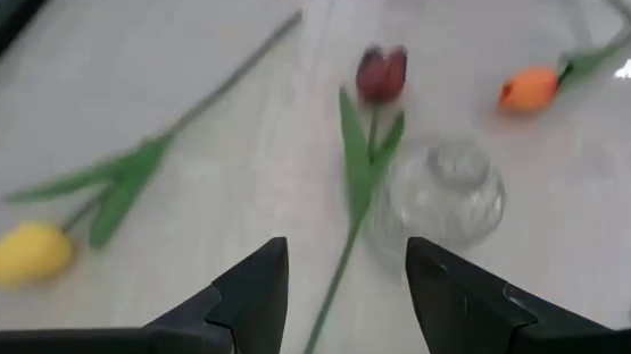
If the wrist rolled 180 degrees so the camera is upside down, would the maroon tulip at (382, 68) show up to the right or left of the yellow tulip at (31, 254)?
a) left
b) right
Answer:
a
If the yellow tulip at (31, 254) slid a bit leftward in the camera's view, would the room between it and the gripper become smaller or larger?
a) smaller
b) larger
Answer:
b
Which is safer from a crop that removes the bottom part of the photo, the orange tulip at (531, 85) or the yellow tulip at (31, 254)?
a) the yellow tulip
b) the orange tulip
Answer:
b
If we cropped this photo down to only its left half, would the orange tulip at (531, 85) still be in it?
a) no
b) yes
Answer:
a
Would it be wrong to say the orange tulip at (531, 85) is in the left half of the picture?
a) yes
b) no
Answer:
a
